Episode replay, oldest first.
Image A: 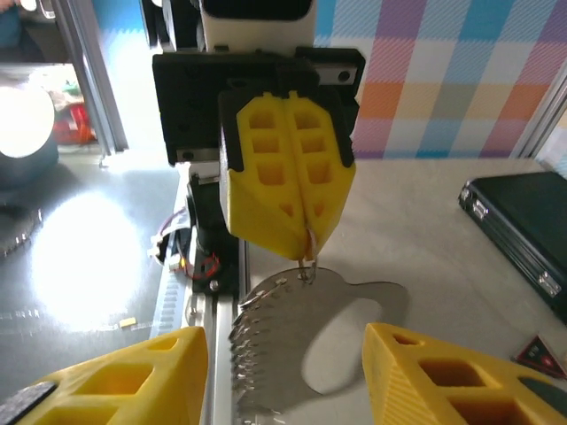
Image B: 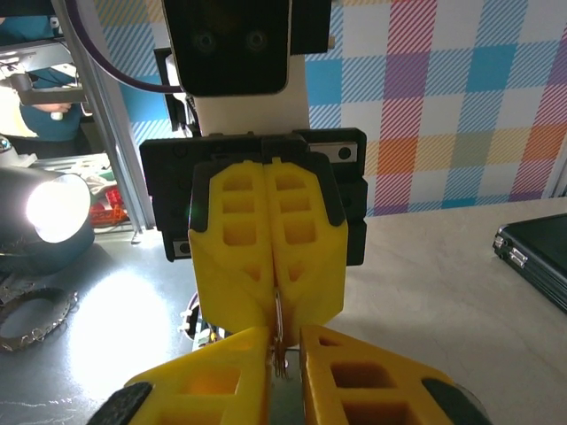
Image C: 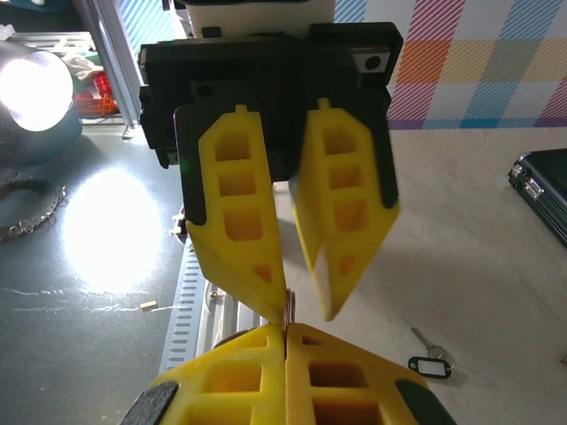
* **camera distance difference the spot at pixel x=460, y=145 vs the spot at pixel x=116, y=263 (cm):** 18.8
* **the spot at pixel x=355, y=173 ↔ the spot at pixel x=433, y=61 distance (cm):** 70.9
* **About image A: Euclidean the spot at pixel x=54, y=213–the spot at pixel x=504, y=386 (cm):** 72.2
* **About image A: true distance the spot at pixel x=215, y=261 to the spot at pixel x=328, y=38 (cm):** 48.2
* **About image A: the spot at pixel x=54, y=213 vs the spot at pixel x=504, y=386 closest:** spot at pixel x=504, y=386
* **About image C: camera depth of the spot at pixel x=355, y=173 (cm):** 11.0
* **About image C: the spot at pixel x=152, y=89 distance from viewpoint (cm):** 12.0
